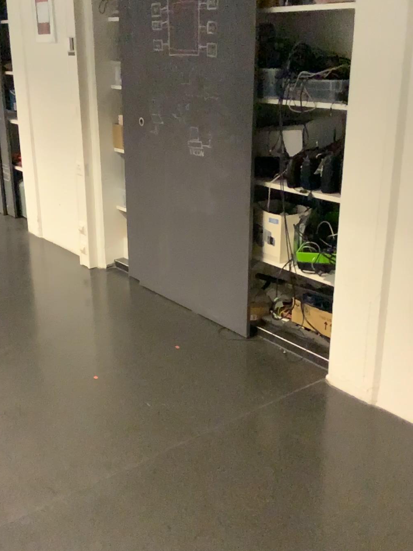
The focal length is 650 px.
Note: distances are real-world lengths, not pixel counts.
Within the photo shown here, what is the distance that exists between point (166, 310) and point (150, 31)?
5.18 feet

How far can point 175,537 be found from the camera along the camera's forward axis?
208cm

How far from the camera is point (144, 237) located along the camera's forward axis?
407 cm

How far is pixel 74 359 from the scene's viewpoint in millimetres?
3223

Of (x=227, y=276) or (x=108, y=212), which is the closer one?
(x=227, y=276)

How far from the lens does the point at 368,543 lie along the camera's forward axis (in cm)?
206

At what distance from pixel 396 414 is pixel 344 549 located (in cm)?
84

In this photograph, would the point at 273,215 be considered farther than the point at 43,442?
Yes

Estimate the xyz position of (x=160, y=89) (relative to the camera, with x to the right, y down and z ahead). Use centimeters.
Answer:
(-26, -103, 359)

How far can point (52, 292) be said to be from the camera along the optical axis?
4073 mm

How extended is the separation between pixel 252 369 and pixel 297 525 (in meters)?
1.08

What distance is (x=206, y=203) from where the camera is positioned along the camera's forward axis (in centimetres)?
348

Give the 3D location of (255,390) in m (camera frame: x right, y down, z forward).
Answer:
(0.22, 0.52, 2.97)

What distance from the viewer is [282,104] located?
2994 millimetres

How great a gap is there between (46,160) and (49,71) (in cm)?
67

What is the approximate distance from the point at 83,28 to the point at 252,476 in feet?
9.66

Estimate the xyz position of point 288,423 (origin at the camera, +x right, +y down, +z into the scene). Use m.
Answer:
(0.34, 0.61, 2.70)

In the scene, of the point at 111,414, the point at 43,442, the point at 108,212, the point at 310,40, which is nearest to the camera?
the point at 43,442

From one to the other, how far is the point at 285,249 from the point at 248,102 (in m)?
0.74

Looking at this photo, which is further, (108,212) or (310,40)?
(108,212)

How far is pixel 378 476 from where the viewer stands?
2379 mm

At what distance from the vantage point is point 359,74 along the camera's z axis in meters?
2.50

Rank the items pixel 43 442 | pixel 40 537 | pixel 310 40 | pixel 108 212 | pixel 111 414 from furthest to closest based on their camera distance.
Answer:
pixel 108 212
pixel 310 40
pixel 111 414
pixel 43 442
pixel 40 537
